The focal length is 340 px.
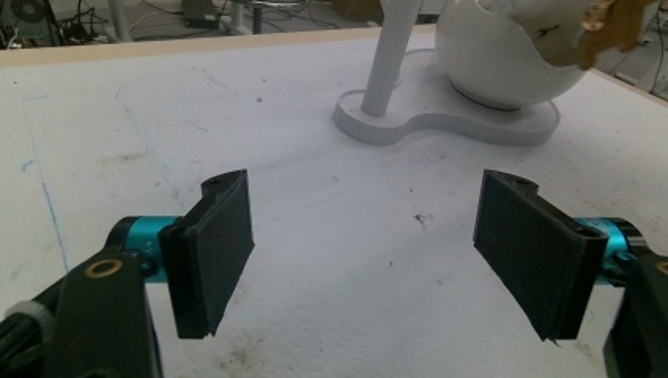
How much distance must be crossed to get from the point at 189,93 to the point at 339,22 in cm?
243.0

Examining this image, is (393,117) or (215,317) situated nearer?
(215,317)

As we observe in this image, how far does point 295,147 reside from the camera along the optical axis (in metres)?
0.241

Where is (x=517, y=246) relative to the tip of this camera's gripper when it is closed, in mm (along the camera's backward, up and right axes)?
(27, -7, 37)

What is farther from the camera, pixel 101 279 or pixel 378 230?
pixel 378 230

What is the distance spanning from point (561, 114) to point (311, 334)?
1.254ft

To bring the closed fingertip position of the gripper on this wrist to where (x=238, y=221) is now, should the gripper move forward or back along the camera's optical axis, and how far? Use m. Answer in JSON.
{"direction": "back", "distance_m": 0.020}

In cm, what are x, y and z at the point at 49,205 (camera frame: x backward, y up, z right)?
(-16.9, -0.8, -14.2)

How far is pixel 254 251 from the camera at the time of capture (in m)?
0.173

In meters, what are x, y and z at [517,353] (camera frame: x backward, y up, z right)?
(-0.160, -0.077, 0.086)

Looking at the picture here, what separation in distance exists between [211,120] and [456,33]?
0.211 meters

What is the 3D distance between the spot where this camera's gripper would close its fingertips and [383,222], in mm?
94

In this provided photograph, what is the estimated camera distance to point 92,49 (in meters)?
0.285

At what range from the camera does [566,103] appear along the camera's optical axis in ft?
1.338

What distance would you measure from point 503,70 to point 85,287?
30.2cm

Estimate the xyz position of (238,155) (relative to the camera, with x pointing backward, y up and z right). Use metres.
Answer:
(-0.224, 0.022, -0.063)

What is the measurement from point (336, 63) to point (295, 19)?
2.192 m

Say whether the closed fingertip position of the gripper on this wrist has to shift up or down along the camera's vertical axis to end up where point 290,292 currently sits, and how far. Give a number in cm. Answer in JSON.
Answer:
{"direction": "down", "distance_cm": 4.1}

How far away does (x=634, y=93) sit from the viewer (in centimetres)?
49.0

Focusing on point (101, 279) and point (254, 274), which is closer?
point (101, 279)

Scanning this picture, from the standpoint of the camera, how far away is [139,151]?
0.209 metres

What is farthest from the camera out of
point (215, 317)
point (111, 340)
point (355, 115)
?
point (355, 115)

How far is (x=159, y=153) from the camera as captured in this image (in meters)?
0.211

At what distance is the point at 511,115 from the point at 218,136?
260 millimetres

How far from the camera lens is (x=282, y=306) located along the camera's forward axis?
0.155 m

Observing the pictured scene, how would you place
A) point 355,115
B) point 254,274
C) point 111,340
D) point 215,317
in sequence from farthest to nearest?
point 355,115
point 254,274
point 215,317
point 111,340

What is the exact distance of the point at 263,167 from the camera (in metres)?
0.219
